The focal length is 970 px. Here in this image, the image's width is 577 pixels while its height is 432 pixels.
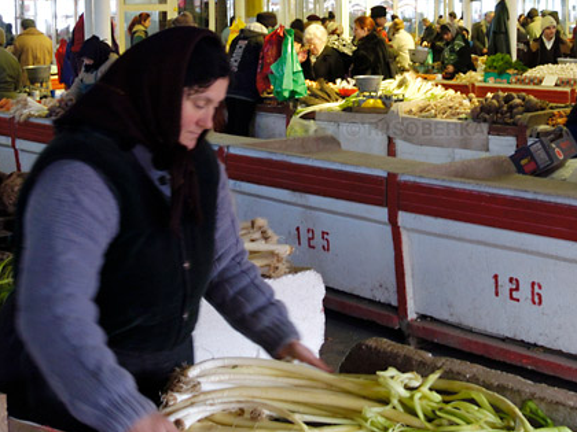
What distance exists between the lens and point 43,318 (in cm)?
200

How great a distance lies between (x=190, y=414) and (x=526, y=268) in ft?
9.60

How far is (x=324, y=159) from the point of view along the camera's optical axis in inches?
234

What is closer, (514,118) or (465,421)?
(465,421)

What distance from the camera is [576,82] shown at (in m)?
11.4

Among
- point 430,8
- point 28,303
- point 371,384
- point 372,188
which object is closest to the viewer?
point 28,303

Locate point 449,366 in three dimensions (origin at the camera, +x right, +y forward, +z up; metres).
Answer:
(0.43, 2.59, -0.40)

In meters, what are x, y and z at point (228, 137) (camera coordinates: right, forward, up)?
(-0.42, 7.03, 0.57)

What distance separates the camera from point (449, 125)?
877cm

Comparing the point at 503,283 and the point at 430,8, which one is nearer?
the point at 503,283

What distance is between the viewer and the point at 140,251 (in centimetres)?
217

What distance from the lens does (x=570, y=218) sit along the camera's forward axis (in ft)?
15.0

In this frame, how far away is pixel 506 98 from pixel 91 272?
7.23m

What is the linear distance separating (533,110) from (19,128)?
502cm

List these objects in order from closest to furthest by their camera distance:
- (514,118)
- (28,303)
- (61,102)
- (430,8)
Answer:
(28,303)
(514,118)
(61,102)
(430,8)

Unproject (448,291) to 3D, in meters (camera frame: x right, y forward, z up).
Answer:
(0.89, 5.33, -0.42)

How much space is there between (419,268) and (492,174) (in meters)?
0.70

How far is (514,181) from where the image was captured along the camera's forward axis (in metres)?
5.17

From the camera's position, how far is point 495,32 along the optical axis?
49.8 feet

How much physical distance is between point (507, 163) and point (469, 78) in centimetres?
685

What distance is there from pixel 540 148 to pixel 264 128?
202 inches

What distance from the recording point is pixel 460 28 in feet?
54.7

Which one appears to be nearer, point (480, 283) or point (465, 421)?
point (465, 421)
